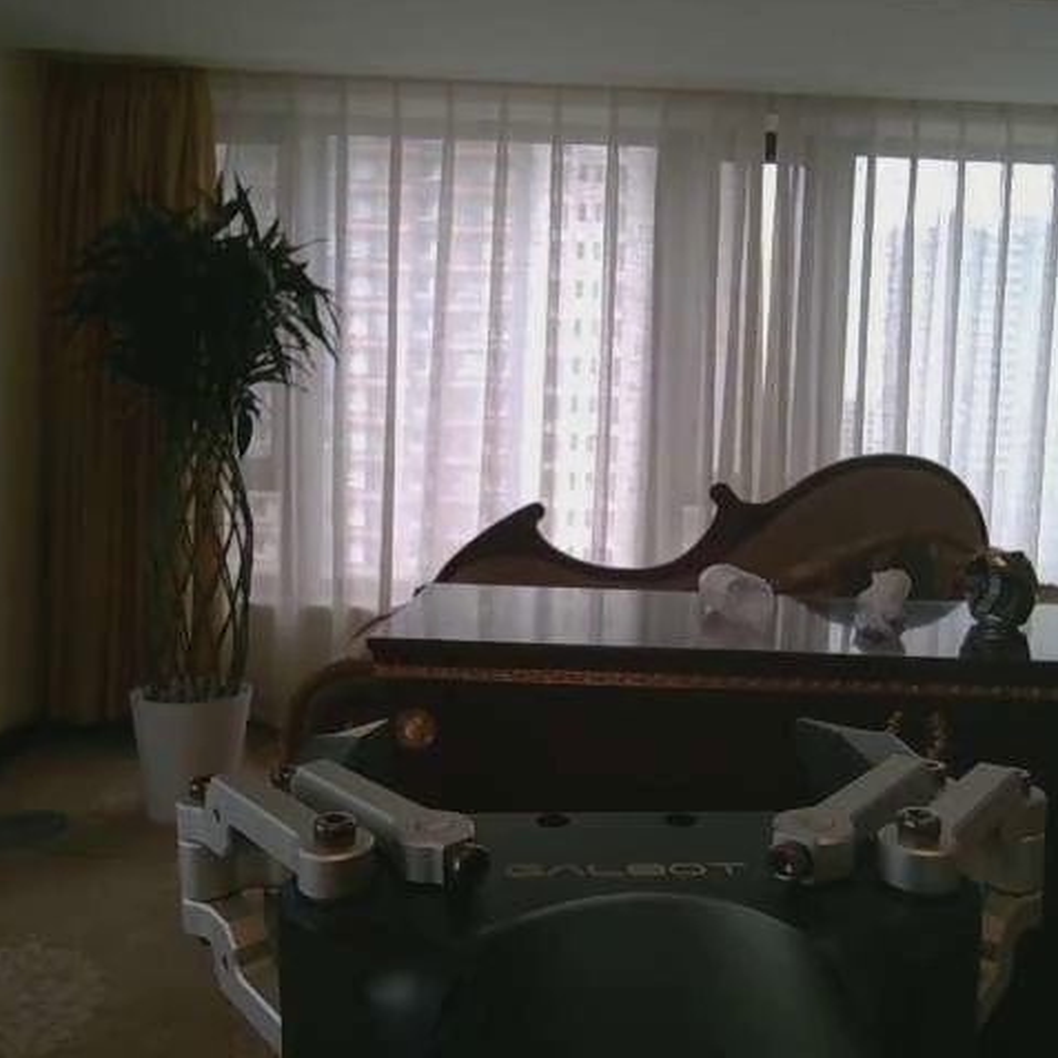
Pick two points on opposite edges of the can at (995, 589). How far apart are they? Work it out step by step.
Actual size ≈ 8.4 cm
Edge pixels: (968, 589), (1036, 589)
Apparent size = 1036 − 968 = 68 px
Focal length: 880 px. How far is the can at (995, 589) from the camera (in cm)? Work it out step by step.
Distance = focal length × actual size ÷ apparent size = 880 × 8.4 ÷ 68 = 108.7 cm
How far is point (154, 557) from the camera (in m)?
2.464
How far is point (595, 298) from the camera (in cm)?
311.9
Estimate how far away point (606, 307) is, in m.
3.123
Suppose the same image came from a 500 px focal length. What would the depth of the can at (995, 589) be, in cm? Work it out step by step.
Distance = focal length × actual size ÷ apparent size = 500 × 8.4 ÷ 68 = 61.8 cm
